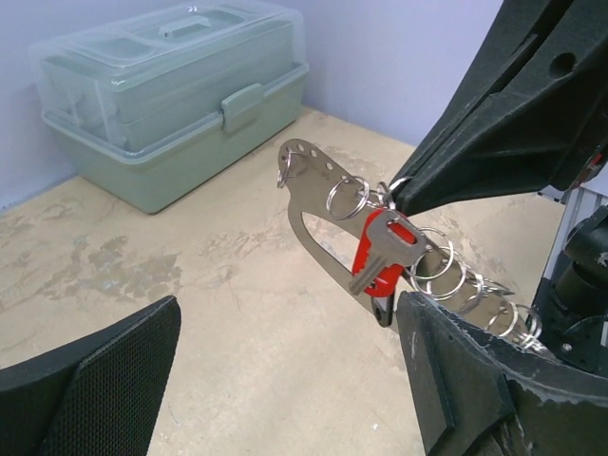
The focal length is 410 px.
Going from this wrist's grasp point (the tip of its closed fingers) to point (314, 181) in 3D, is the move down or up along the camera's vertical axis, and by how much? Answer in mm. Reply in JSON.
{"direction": "up", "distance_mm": 48}

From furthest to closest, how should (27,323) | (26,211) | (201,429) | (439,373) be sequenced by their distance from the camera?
(26,211), (27,323), (201,429), (439,373)

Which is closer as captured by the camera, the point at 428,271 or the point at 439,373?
the point at 439,373

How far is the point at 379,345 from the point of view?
1.560 ft

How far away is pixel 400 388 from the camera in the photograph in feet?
1.44

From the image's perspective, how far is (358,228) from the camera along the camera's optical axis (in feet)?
0.62

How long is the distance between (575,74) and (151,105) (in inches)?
19.98

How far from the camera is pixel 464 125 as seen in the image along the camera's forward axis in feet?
0.53

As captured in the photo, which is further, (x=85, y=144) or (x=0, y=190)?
(x=0, y=190)

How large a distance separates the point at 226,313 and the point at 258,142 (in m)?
0.37

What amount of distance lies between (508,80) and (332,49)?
0.77 metres

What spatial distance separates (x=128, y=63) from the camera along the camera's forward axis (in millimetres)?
515

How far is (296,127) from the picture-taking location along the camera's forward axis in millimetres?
842

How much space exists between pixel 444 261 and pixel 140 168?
0.48m

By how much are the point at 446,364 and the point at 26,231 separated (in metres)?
0.66

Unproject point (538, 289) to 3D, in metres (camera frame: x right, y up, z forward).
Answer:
(0.322, -0.084, 0.545)

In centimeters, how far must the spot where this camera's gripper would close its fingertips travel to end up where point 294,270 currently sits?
40.9

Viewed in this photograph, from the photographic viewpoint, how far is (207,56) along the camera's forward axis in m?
0.59

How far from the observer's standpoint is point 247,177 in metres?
0.71

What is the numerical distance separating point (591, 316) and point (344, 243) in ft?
1.06

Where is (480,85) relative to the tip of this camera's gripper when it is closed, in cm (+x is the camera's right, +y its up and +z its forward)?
(7.4, 8.3, 1.4)

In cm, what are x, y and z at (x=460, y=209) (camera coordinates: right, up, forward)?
(25.9, 3.1, 66.8)

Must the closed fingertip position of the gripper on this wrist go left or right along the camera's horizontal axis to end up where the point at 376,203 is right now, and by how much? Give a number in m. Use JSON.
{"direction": "right", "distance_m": 0.035}

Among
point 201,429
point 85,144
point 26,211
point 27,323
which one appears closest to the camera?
point 201,429

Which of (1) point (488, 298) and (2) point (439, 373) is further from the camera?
(1) point (488, 298)

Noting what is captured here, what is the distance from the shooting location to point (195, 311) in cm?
50.3

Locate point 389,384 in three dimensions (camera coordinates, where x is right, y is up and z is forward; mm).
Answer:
(93, -171, 441)
